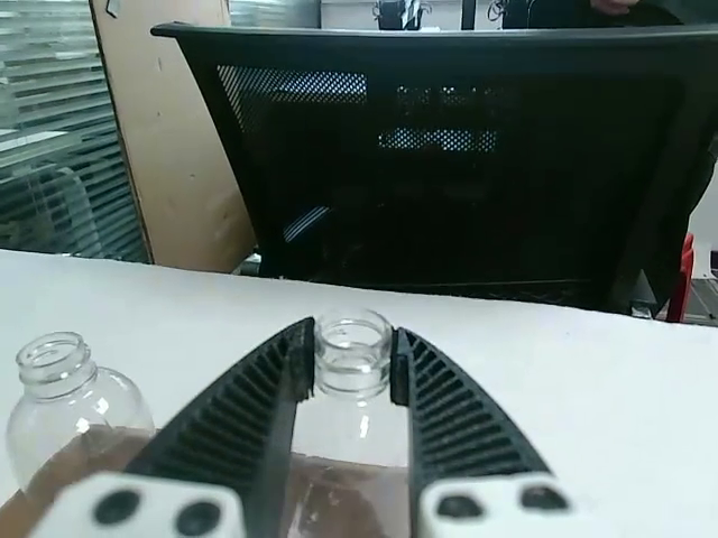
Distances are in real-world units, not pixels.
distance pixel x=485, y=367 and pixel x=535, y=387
about 0.032m
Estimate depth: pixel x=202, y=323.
about 0.370m
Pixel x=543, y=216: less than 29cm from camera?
no
